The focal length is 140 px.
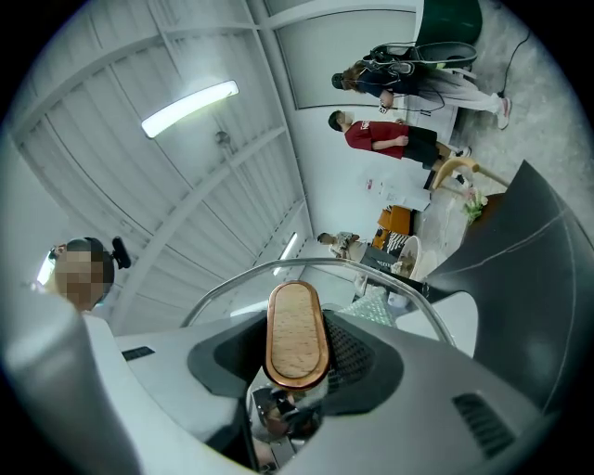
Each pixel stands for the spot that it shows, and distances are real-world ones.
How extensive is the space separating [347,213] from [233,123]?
311.0cm

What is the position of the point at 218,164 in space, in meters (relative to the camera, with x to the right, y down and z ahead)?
(-1.096, -1.068, 1.625)

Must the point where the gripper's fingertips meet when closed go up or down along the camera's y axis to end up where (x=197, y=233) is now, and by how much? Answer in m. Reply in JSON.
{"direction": "up", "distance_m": 0.174}

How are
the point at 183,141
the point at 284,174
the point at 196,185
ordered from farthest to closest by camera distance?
the point at 284,174 → the point at 196,185 → the point at 183,141

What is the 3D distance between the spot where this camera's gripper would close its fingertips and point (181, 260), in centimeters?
211.8

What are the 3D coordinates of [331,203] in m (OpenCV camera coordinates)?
(0.869, -0.997, 3.487)

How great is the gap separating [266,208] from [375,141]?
7.247 ft

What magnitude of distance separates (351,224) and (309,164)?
1.92 metres

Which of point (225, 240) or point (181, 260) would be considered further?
point (225, 240)

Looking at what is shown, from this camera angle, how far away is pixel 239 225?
232.4cm

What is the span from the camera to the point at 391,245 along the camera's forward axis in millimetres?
2644

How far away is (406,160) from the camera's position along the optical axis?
1.79 m

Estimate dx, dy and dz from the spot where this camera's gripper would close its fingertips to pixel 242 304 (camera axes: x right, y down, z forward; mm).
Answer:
(-1119, 1220, 2482)

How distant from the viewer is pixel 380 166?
212.0 cm

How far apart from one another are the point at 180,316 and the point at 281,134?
365.2 centimetres

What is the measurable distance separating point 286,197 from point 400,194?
240.4 cm

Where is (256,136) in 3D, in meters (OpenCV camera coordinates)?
(-0.701, -1.778, 1.977)

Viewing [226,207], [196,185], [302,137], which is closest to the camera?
[196,185]

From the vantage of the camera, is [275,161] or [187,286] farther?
[275,161]

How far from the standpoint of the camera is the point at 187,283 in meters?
1.69

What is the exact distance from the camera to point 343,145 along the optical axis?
2.19m

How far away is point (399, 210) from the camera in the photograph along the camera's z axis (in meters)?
2.49

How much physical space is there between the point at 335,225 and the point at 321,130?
2.60 metres

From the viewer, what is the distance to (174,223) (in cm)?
123.9

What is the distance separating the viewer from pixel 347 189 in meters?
2.92

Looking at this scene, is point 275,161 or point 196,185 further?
point 275,161

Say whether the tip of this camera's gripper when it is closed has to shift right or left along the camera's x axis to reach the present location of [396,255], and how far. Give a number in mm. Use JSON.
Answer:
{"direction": "right", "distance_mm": 2089}
